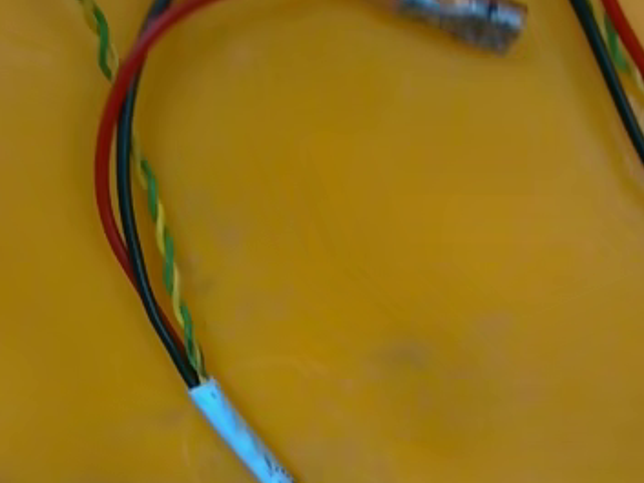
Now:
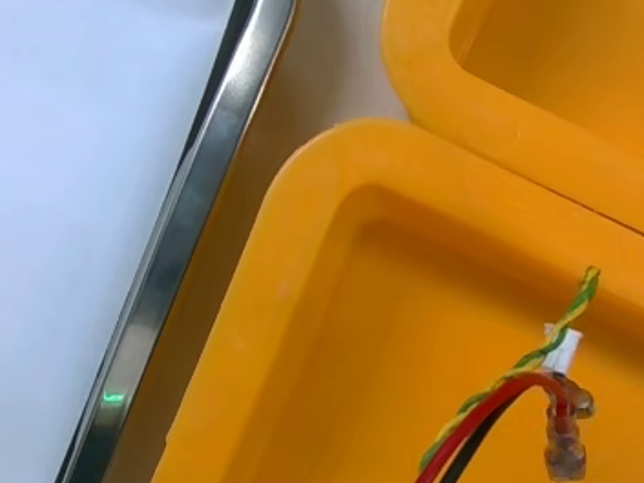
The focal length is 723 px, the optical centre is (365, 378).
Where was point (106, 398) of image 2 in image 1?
out of view
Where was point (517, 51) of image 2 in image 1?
out of view
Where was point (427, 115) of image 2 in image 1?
out of view
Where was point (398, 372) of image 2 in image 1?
out of view
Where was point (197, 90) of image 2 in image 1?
out of view
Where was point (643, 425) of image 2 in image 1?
out of view
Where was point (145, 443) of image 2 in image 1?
out of view
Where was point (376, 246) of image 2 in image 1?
out of view
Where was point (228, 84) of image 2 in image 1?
out of view
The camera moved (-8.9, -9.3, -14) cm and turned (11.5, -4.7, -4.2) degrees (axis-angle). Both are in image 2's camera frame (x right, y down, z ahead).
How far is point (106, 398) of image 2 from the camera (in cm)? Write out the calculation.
In image 1: out of view, so can't triangulate
Estimated depth ≈ 21.9 cm
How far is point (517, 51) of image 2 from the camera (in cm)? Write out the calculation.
In image 1: out of view, so can't triangulate
Estimated depth ≈ 22.0 cm
